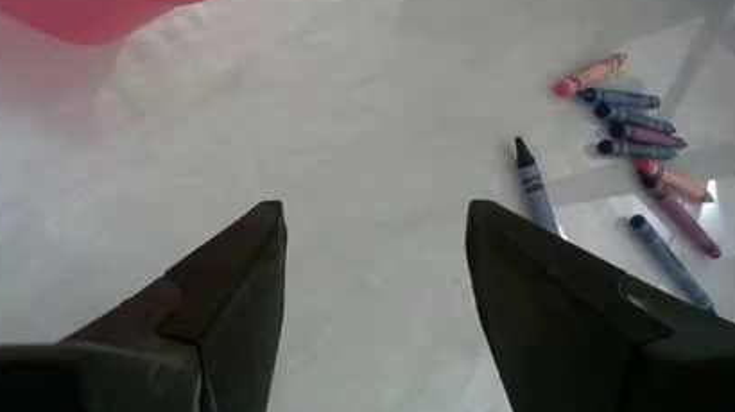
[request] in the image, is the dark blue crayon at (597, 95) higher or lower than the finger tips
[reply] higher
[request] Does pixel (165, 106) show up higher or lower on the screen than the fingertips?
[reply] higher
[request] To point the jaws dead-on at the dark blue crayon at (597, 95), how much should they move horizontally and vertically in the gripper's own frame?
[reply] right 14.1 centimetres / down 3.8 centimetres
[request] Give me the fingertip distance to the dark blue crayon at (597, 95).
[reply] 25.6 centimetres
